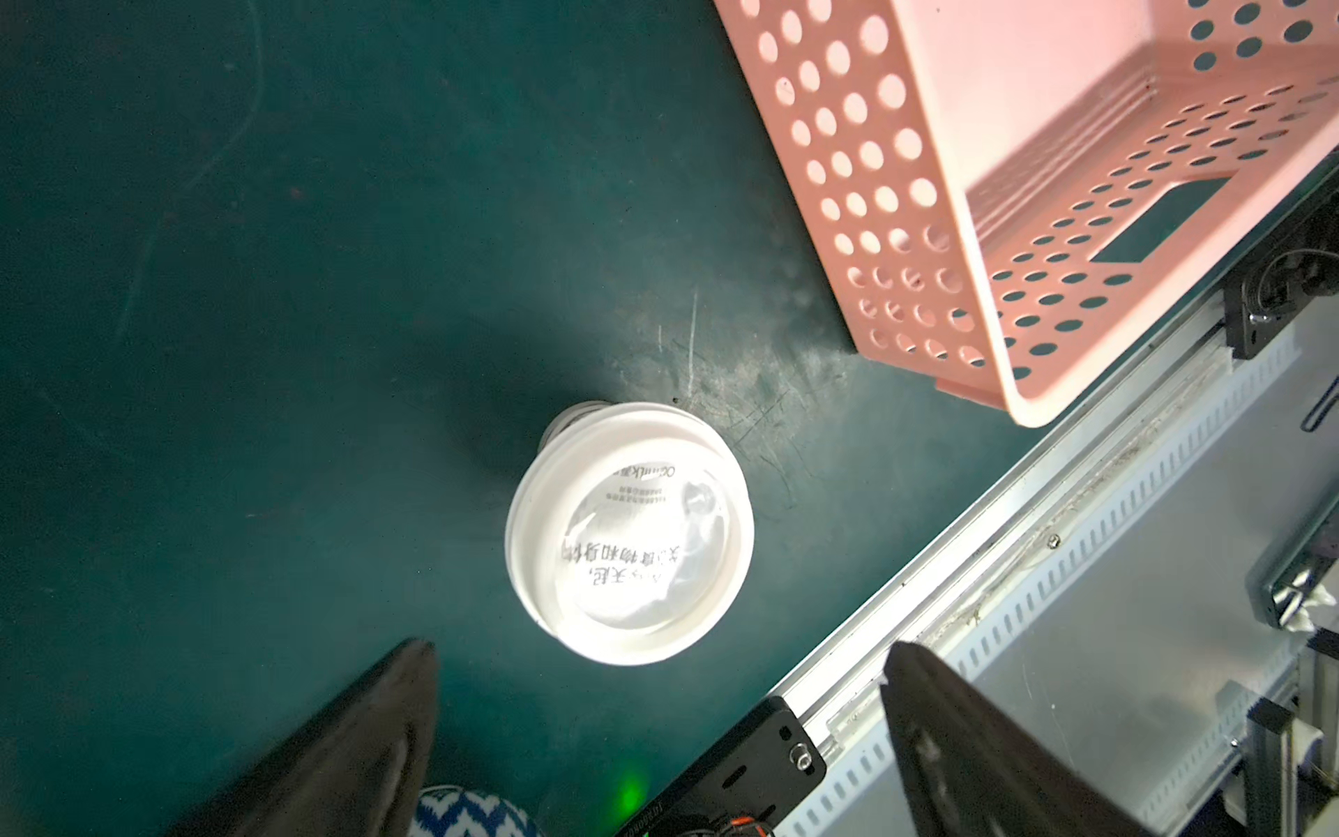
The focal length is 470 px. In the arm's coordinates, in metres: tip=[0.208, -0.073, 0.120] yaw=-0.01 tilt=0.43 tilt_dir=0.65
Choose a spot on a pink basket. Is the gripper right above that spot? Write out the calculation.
Pink basket: pixel (983, 134)
Where the gripper would land: (617, 574)
Gap right in the picture: about 0.207 m
Gap up in the picture: about 0.143 m
Picture right, in the arm's axes = (cos(yaw), sin(yaw)) = (cos(-0.01), sin(-0.01)) = (1.000, -0.010)
Picture up, in the arm's axes = (-sin(yaw), cos(yaw)) = (0.010, 1.000)
Move = gap right * picture right + gap up * picture up = 0.207 * (1.000, -0.010) + 0.143 * (0.010, 1.000) = (0.208, 0.141) m
New position = tip + move = (0.208, -0.073) + (0.208, 0.141) = (0.416, 0.068) m
Distance to move = sqrt(0.208^2 + 0.141^2) = 0.251 m
Lined up (within 0.02 m)? 0.251 >= 0.02, so no
